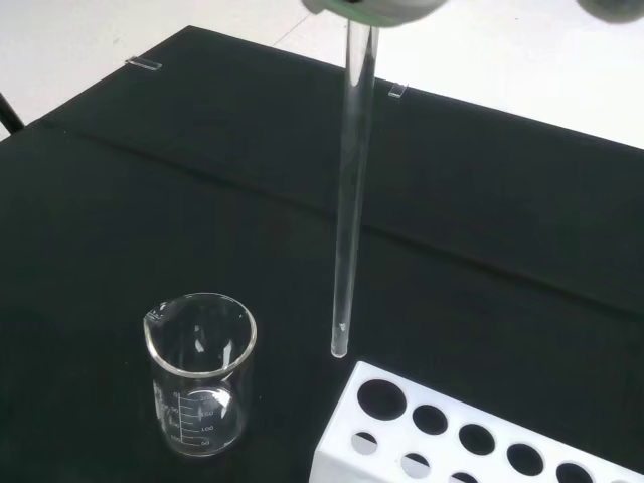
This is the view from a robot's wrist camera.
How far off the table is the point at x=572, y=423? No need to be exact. 0 centimetres
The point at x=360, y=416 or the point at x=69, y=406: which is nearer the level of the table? The point at x=69, y=406
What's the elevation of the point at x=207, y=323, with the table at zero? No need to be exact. 8 centimetres
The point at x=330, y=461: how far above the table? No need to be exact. 8 centimetres
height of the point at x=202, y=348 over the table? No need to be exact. 6 centimetres
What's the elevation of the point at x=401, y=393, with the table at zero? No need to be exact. 8 centimetres
